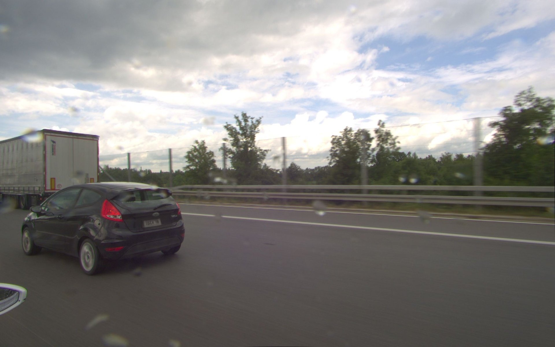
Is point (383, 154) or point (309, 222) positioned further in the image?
point (383, 154)

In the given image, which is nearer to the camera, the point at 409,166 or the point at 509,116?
the point at 509,116

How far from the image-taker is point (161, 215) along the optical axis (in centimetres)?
394

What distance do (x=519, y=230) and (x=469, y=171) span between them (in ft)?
61.0

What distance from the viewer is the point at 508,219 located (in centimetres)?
1048

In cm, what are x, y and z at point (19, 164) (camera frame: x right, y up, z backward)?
(-1453, 79, -1597)

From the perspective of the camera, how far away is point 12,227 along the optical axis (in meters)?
9.41

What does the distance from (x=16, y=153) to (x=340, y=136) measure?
41.3 meters

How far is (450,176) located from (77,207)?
1016 inches

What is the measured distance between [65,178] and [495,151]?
101 ft

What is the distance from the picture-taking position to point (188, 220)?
4.10 meters

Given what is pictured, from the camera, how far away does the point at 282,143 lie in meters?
17.8

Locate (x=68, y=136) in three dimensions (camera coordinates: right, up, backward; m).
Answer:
(-9.35, 1.80, -12.69)

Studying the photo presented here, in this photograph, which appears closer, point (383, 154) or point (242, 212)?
point (242, 212)

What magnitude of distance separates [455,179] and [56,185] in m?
26.8

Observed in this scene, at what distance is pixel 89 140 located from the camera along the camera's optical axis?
1481 cm

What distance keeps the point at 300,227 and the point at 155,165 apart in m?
19.9

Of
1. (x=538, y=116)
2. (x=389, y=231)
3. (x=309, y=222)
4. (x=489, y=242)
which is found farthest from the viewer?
(x=538, y=116)

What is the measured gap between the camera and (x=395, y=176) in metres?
49.4

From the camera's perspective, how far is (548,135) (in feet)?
94.8

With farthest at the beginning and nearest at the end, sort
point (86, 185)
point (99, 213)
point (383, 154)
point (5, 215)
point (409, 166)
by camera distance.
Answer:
point (409, 166)
point (383, 154)
point (86, 185)
point (5, 215)
point (99, 213)

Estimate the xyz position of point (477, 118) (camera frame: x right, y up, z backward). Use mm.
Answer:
(8773, 2547, -12490)

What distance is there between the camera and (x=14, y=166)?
649 inches
